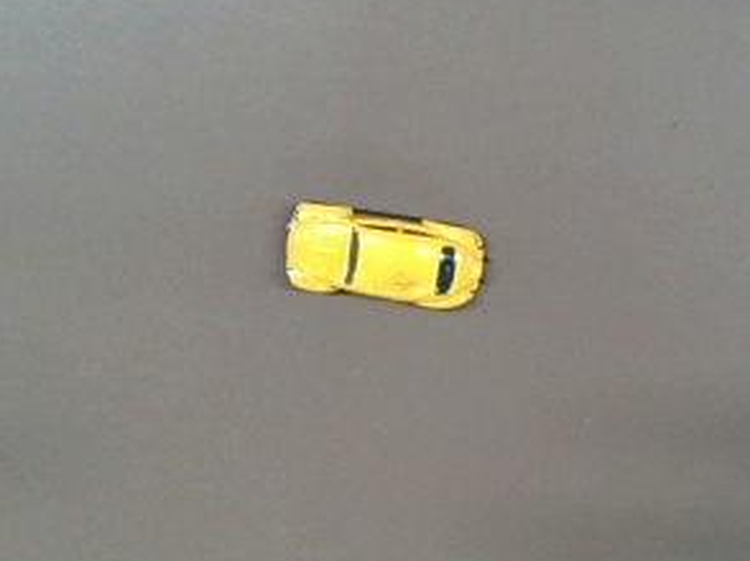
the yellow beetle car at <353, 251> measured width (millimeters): 44
